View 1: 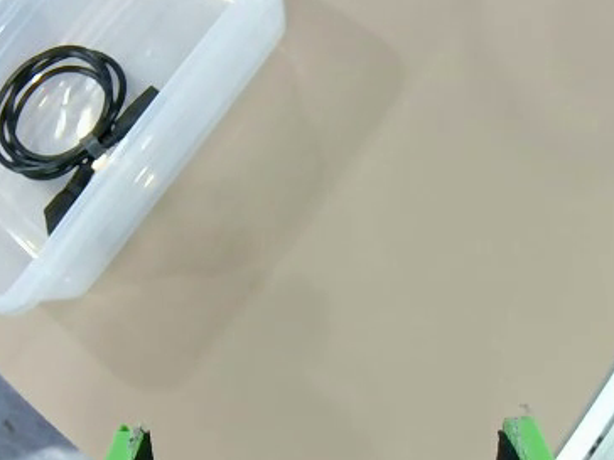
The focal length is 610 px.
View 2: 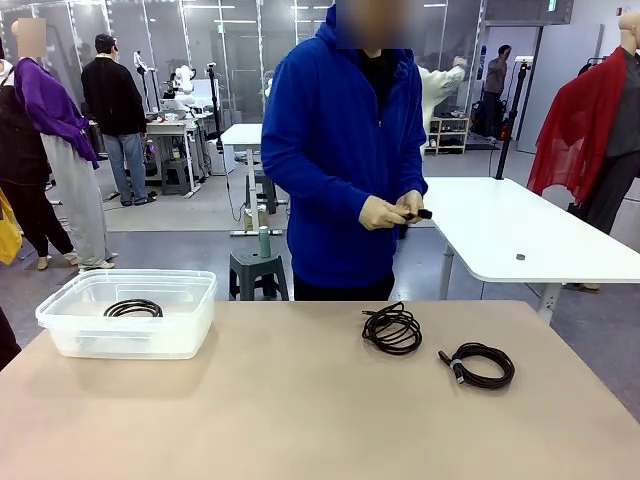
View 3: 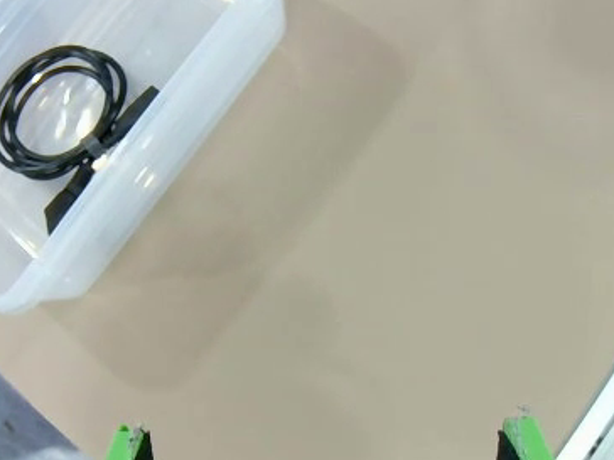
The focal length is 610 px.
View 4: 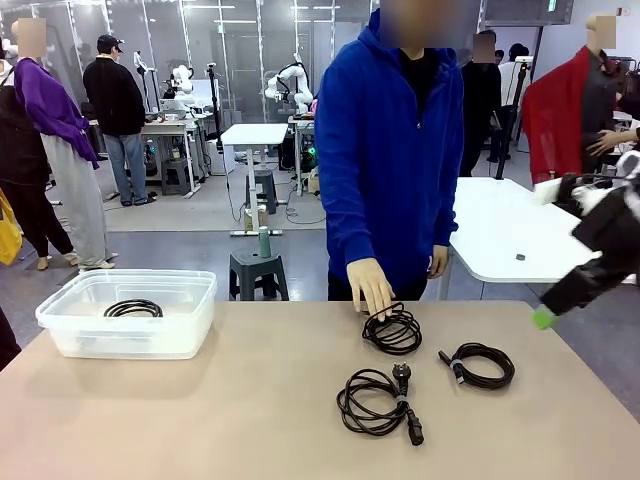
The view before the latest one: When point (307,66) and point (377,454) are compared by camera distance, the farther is point (307,66).
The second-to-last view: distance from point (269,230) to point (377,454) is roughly 18.6 centimetres
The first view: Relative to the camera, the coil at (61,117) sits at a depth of 50.3 centimetres.
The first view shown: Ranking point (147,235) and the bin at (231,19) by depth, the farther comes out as point (147,235).
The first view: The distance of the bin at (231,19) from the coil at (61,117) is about 20.9 centimetres.
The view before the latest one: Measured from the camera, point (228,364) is 44.9 centimetres away.
